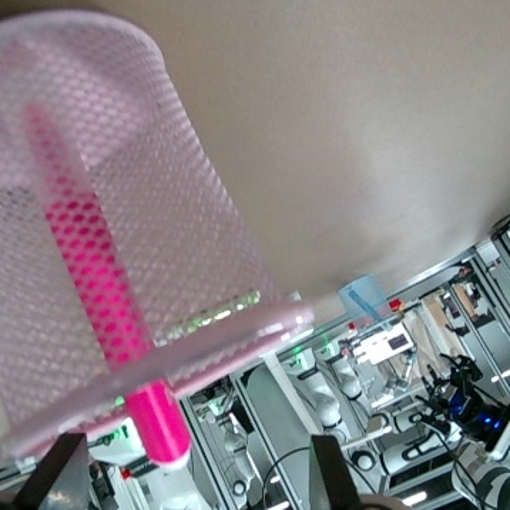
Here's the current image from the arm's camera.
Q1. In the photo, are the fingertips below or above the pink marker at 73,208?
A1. Below.

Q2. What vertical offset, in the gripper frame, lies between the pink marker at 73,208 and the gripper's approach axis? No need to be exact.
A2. Up 8 cm.

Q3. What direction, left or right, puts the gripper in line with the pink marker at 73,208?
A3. Left.

